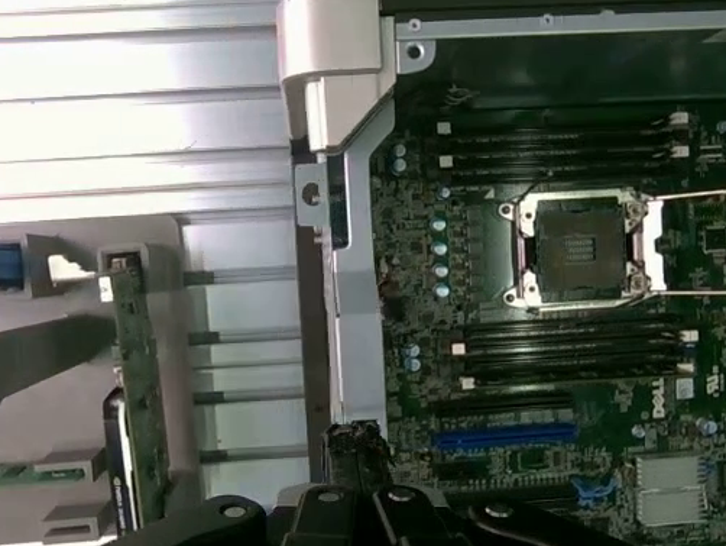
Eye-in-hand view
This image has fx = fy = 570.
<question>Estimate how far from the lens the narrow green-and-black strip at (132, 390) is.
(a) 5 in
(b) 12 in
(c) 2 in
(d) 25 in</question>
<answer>b</answer>
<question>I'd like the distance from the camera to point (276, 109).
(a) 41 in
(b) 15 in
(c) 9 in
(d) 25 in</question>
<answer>b</answer>
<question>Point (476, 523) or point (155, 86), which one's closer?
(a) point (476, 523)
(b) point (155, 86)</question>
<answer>a</answer>
